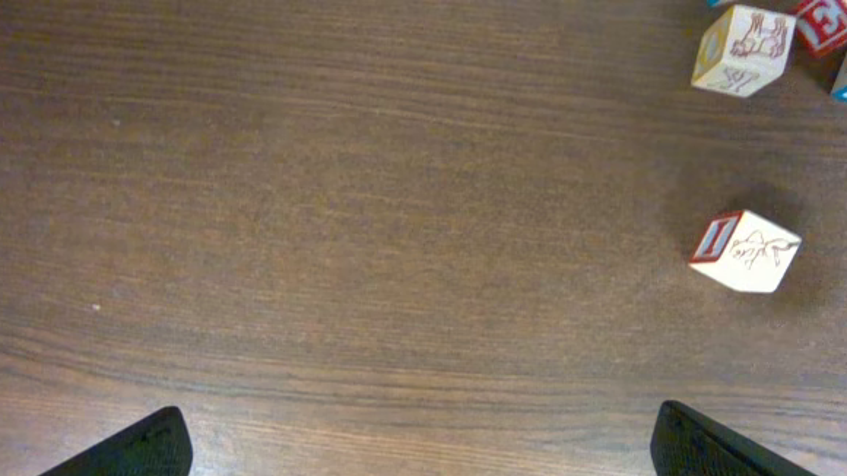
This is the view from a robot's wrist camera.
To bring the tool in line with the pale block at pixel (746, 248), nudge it right.
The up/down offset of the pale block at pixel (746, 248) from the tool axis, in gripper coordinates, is 2 centimetres down.
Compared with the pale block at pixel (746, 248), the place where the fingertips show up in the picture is lower.
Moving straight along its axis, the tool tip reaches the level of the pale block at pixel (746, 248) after 14 centimetres.
